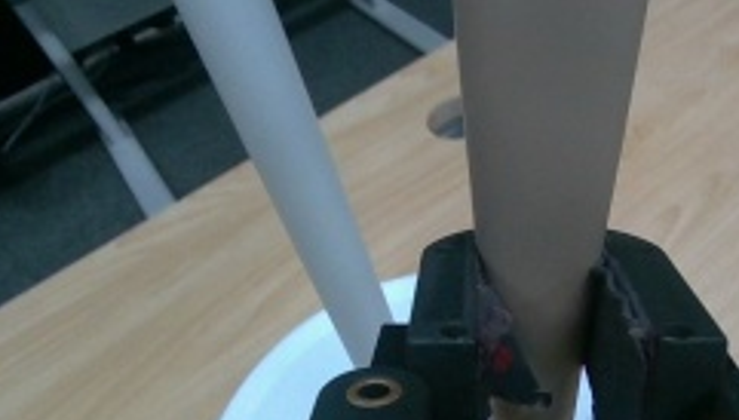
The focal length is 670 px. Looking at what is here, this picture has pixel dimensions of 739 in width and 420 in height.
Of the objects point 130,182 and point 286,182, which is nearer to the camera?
point 286,182

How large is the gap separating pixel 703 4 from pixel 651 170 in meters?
0.190

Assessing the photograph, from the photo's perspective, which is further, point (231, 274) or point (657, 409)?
point (231, 274)

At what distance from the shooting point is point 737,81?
0.419 m

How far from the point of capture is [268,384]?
0.340 meters

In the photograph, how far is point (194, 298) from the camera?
1.364 feet

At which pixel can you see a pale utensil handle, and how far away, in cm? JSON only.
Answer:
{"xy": [547, 130], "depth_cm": 7.6}

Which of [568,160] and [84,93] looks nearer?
[568,160]

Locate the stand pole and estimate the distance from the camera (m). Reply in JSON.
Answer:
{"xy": [262, 114], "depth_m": 0.179}

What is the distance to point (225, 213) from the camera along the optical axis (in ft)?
1.530

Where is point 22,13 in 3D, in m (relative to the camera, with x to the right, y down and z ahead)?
(-0.659, -0.375, 1.444)

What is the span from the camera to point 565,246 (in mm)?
85

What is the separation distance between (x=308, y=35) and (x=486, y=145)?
1.838m

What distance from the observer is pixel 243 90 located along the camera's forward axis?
176mm

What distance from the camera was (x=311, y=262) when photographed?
201 millimetres

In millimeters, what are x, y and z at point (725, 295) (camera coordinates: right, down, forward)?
(177, 42, 307)

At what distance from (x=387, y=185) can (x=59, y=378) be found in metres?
0.221

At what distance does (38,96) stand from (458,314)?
2025 mm

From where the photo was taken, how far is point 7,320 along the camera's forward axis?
0.449 m
